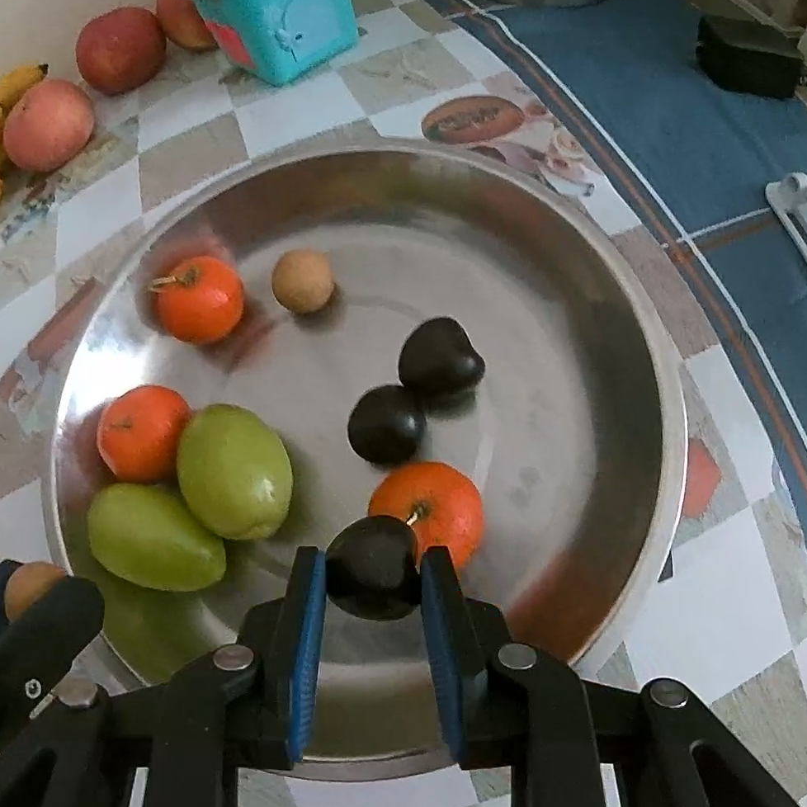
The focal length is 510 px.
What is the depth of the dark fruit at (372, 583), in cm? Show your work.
True size ≈ 2.5 cm
Edges: (371, 517), (374, 621)
Apparent size = √((374 - 371)² + (621 - 517)²) = 104 px
Distance = focal length · true size / apparent size = 510 · 2.5 / 104 = 12.3 cm
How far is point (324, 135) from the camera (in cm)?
22.7
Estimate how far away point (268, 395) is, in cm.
19.5
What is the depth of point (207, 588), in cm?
17.8
